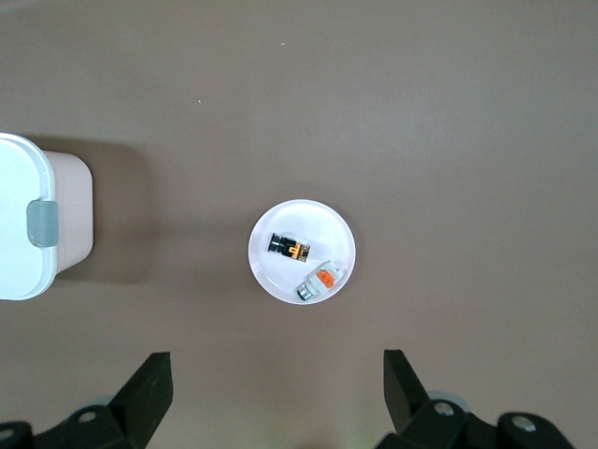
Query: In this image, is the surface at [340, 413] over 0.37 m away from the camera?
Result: Yep.
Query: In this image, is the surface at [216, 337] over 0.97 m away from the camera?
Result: Nope.
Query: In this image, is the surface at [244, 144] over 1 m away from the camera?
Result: Nope.
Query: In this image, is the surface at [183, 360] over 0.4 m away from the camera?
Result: Yep.
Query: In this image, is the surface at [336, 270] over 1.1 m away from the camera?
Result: Nope.
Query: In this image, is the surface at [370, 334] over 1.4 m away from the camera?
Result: Nope.
